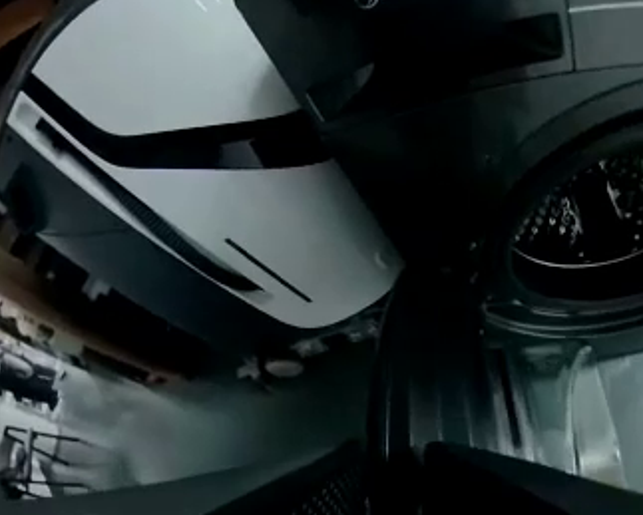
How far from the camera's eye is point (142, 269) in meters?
0.636

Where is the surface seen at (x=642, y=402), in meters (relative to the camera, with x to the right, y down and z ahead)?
(0.732, 0.329, 0.394)

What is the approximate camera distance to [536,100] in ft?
0.572

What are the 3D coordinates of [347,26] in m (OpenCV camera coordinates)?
(0.009, -0.159, 0.186)

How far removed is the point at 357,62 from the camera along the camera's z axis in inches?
8.10

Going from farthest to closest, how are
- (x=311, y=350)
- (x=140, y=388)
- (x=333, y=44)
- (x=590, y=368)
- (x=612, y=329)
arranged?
(x=140, y=388), (x=311, y=350), (x=590, y=368), (x=612, y=329), (x=333, y=44)

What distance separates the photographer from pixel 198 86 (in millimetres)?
408

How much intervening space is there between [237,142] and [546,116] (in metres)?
0.408

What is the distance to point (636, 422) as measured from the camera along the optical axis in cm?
38.4

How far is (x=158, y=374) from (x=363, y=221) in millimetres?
1406

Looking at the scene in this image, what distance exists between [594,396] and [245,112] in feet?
2.980

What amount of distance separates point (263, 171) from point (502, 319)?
464mm

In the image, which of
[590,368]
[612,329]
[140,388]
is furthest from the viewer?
[140,388]

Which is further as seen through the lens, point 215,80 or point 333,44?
point 215,80

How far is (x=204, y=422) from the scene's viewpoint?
1263 millimetres

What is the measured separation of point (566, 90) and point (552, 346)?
542 millimetres

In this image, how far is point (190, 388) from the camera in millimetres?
1386

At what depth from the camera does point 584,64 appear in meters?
0.138

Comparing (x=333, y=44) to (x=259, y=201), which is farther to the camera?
(x=259, y=201)

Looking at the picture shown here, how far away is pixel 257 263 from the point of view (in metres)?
0.610

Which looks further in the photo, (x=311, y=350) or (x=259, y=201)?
(x=311, y=350)

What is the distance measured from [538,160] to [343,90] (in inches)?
6.82

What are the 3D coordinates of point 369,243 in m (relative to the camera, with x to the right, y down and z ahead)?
(0.098, -0.030, 0.625)
